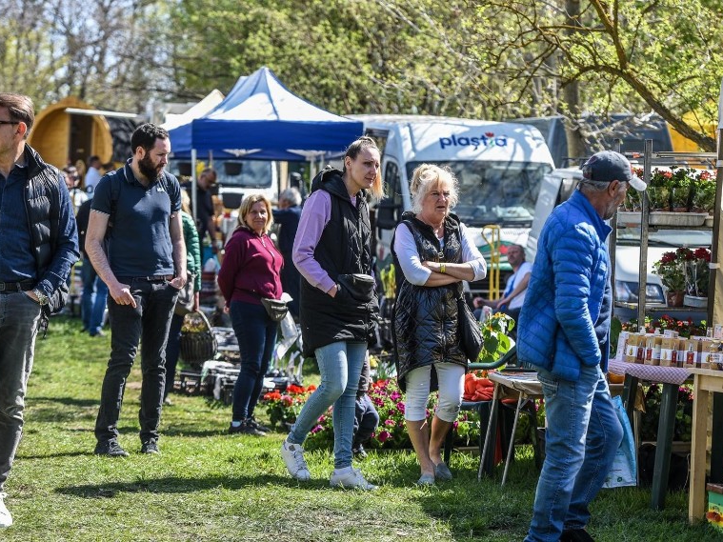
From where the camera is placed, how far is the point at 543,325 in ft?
31.2

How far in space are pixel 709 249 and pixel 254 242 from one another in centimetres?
337

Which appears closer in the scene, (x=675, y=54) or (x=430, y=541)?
(x=430, y=541)

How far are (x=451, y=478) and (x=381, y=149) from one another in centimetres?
1924

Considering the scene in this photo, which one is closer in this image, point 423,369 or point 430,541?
point 430,541

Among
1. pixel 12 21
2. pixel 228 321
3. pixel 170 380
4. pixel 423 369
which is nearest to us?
pixel 423 369

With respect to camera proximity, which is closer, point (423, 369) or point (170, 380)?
point (423, 369)

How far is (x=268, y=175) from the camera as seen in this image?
41.4 meters

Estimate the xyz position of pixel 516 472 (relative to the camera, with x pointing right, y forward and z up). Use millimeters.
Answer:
(939, 13187, -1221)

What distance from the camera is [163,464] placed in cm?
1370

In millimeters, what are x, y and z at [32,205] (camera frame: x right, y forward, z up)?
(-1558, 10339, 312)

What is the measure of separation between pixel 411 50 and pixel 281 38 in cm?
799

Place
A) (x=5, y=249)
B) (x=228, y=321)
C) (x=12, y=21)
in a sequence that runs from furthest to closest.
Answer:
(x=12, y=21)
(x=228, y=321)
(x=5, y=249)

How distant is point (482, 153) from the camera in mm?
28969

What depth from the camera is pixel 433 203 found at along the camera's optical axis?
1245 cm

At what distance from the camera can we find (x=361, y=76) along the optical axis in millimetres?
45345

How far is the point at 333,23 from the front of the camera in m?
48.5

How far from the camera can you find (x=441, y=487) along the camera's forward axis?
495 inches

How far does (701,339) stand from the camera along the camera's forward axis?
11.4 m

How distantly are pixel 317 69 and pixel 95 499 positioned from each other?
36.2 metres

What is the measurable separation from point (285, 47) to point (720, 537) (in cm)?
3833

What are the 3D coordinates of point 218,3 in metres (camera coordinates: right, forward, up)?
(-3.75, 57.17, 7.02)

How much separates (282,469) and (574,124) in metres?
15.4
